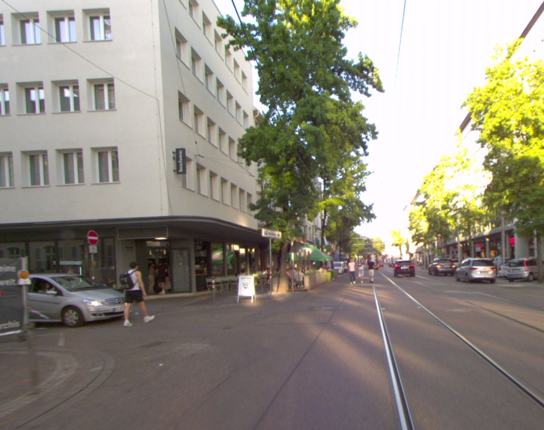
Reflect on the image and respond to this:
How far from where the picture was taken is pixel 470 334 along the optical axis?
265 inches

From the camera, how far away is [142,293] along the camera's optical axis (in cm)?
1151

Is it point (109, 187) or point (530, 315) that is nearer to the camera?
point (530, 315)

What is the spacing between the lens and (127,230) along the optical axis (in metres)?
19.1

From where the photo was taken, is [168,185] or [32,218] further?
[32,218]

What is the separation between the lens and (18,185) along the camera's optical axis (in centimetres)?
2043

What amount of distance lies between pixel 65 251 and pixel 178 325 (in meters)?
16.3

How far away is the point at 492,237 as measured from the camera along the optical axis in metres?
40.0

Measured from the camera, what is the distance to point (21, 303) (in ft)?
34.3

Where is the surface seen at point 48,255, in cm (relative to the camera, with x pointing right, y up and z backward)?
(-1189, -252, -2400)

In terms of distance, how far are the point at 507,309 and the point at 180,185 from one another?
51.7ft

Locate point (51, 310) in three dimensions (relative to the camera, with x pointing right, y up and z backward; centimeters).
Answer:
(-604, -285, -1204)

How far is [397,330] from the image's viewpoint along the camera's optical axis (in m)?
7.94

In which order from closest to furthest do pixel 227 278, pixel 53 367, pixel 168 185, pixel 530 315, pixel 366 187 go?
pixel 53 367 → pixel 530 315 → pixel 168 185 → pixel 227 278 → pixel 366 187

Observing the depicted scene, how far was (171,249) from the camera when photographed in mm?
20728

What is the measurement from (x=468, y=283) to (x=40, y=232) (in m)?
22.7

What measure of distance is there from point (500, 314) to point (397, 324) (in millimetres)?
3137

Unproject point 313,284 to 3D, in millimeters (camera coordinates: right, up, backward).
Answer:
(2894, -4603, -24023)

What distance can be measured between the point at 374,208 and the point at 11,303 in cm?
4594

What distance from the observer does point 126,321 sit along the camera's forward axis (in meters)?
11.3

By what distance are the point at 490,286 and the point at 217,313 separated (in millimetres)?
14733

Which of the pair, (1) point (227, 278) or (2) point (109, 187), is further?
(1) point (227, 278)

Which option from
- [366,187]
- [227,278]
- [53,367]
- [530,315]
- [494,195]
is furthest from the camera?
[366,187]
